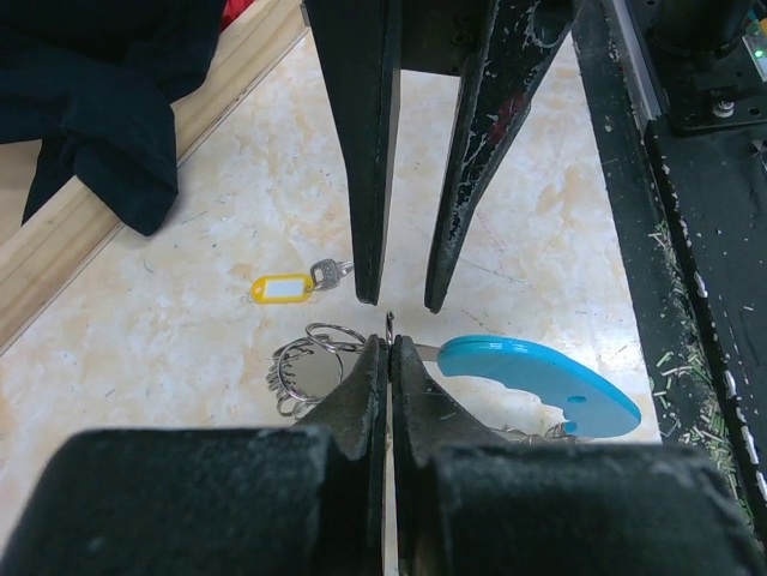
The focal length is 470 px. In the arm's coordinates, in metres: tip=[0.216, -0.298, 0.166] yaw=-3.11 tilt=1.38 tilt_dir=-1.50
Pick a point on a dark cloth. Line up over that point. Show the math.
Dark cloth: pixel (84, 108)
Spot straight below the gripper: (454, 441)
Error right in the picture ≈ -0.243 m
Error up in the picture ≈ 0.225 m
Picture right, in the arm's axes = (cos(yaw), sin(yaw)) = (cos(-3.11), sin(-3.11)) = (-1.000, -0.032)
Picture up, in the arm's axes = (-sin(yaw), cos(yaw)) = (0.032, -1.000)
Move = error right × picture right + error up × picture up = -0.243 × (-1.000, -0.032) + 0.225 × (0.032, -1.000) = (0.250, -0.217) m
Target = tip + move = (0.216, -0.298) + (0.250, -0.217) = (0.466, -0.515) m
Length of the move = √(0.250² + (-0.217)²) = 0.331 m
Lined up before moving (within 0.02 m)? 0.331 ≥ 0.02, so no
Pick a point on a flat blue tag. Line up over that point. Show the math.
Flat blue tag: pixel (539, 375)
Spot straight below the gripper: (454, 441)
Error right in the picture ≈ 0.045 m
Error up in the picture ≈ -0.005 m, after correcting for the viewing angle (in raw pixels, the point is above the landing spot)
Picture right, in the arm's axes = (cos(yaw), sin(yaw)) = (cos(-3.11), sin(-3.11)) = (-1.000, -0.032)
Picture up, in the arm's axes = (-sin(yaw), cos(yaw)) = (0.032, -1.000)
Move = error right × picture right + error up × picture up = 0.045 × (-1.000, -0.032) + (-0.005) × (0.032, -1.000) = (-0.045, 0.004) m
Target = tip + move = (0.216, -0.298) + (-0.045, 0.004) = (0.171, -0.294) m
Length of the move = √((-0.045)² + 0.004²) = 0.045 m
Lined up before moving (within 0.02 m)? 0.045 ≥ 0.02, so no
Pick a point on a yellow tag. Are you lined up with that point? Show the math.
Yellow tag: pixel (283, 288)
Spot straight below the gripper: (454, 441)
Error right in the picture ≈ -0.118 m
Error up in the picture ≈ 0.113 m
Picture right, in the arm's axes = (cos(yaw), sin(yaw)) = (cos(-3.11), sin(-3.11)) = (-1.000, -0.032)
Picture up, in the arm's axes = (-sin(yaw), cos(yaw)) = (0.032, -1.000)
Move = error right × picture right + error up × picture up = -0.118 × (-1.000, -0.032) + 0.113 × (0.032, -1.000) = (0.122, -0.109) m
Target = tip + move = (0.216, -0.298) + (0.122, -0.109) = (0.338, -0.407) m
Length of the move = √(0.122² + (-0.109)²) = 0.164 m
Lined up (within 0.02 m)? 0.164 ≥ 0.02, so no
